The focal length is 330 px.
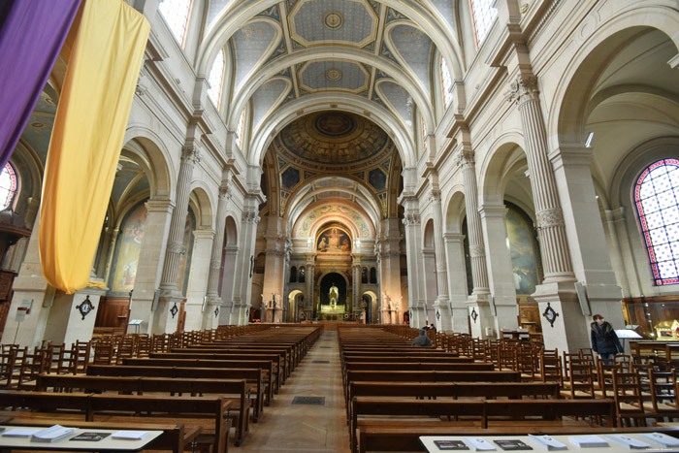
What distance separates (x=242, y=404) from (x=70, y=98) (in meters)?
4.04

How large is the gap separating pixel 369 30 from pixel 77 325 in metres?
15.4

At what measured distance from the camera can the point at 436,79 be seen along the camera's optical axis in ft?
49.2

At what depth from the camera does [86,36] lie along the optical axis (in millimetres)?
4336

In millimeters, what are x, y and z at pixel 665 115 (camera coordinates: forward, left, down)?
(10656, -10561, -3578)

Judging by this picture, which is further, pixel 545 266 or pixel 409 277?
pixel 409 277

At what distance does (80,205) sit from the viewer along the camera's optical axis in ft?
12.9

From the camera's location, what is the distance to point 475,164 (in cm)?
1064

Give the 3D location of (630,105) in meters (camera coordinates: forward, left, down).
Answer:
(10.85, -9.60, -3.99)

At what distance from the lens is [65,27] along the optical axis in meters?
3.61

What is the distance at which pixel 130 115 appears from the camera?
8.12 meters

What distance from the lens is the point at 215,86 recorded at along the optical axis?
14.3 m

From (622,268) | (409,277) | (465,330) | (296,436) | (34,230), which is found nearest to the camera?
(296,436)

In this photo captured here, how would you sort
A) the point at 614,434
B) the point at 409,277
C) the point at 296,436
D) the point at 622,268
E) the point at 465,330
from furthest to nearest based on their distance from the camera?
the point at 409,277, the point at 622,268, the point at 465,330, the point at 296,436, the point at 614,434

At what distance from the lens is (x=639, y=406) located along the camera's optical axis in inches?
123

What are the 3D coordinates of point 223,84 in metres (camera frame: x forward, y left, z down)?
(14.83, 5.22, -6.38)

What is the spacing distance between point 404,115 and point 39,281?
1749 centimetres

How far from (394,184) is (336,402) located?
2366 centimetres

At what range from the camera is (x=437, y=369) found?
4.02 metres

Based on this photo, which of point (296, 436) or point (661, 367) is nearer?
point (296, 436)

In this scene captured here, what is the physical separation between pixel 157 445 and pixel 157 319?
9114mm

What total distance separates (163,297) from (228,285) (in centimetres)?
686

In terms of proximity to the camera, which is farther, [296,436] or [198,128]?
[198,128]
